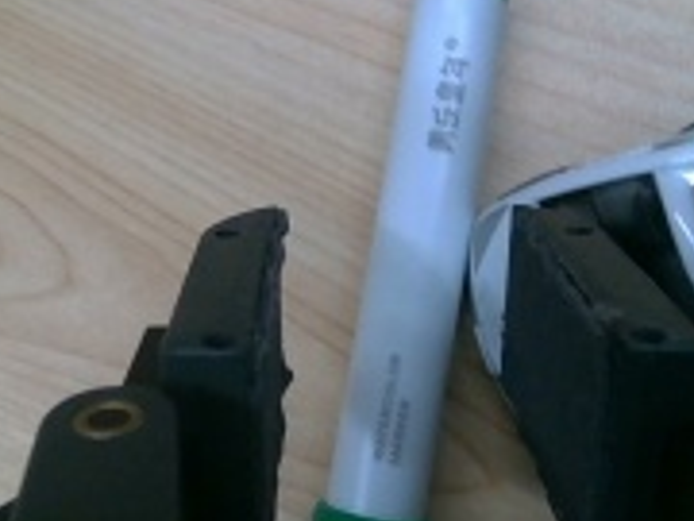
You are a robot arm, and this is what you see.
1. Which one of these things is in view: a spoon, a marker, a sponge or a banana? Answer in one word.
Marker
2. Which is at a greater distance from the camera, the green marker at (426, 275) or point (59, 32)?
Point (59, 32)
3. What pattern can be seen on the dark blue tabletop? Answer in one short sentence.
The tabletop isn't dark blue; it is light brown with a wood-grain pattern.
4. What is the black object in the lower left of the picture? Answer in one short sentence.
It is one of the gripper's jaws.
